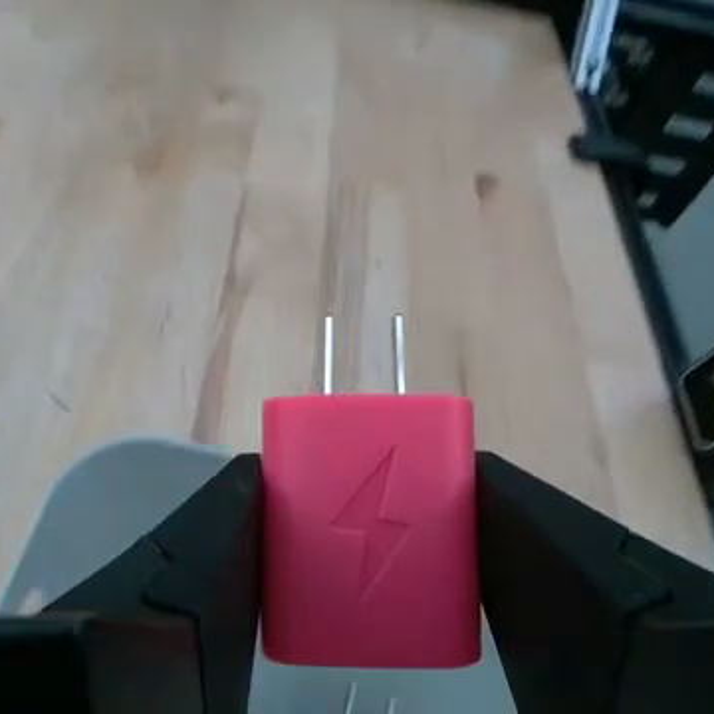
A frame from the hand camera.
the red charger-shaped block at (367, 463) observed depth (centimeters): 9.4
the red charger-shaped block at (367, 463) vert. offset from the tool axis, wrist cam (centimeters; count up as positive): 1.0
